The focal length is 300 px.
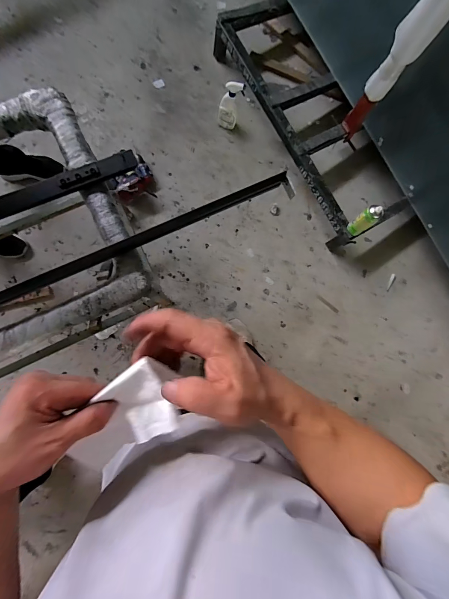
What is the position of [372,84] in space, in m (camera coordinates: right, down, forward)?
(0.569, -0.825, 1.158)

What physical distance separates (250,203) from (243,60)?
63.3 cm

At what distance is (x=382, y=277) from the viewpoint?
5.037 ft

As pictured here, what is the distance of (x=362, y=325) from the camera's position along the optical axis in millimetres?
1501

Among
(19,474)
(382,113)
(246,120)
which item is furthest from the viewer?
(246,120)

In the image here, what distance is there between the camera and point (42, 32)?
1486mm

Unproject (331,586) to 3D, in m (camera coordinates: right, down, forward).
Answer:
(0.066, 0.178, 0.188)

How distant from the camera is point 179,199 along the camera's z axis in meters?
1.50

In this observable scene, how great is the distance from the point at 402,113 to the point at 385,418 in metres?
1.42

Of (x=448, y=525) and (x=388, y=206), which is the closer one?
(x=448, y=525)

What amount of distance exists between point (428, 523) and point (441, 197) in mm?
1574

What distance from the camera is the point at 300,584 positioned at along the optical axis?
0.19m

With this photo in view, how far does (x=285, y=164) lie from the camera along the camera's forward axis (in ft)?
5.08

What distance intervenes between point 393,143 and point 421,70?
0.27 meters

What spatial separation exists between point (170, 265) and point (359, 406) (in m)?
1.14

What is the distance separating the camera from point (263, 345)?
4.705 ft

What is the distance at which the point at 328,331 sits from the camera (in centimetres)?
148.6

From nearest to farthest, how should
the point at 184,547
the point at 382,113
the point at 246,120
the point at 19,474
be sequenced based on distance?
the point at 184,547 < the point at 19,474 < the point at 382,113 < the point at 246,120

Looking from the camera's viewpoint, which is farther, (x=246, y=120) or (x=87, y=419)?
(x=246, y=120)

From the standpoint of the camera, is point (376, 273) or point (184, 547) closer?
point (184, 547)

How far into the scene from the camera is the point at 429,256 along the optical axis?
1548 millimetres

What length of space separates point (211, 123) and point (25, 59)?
3.084ft

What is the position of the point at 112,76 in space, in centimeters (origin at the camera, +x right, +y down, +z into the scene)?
(-56.0, -111.0, 150.5)
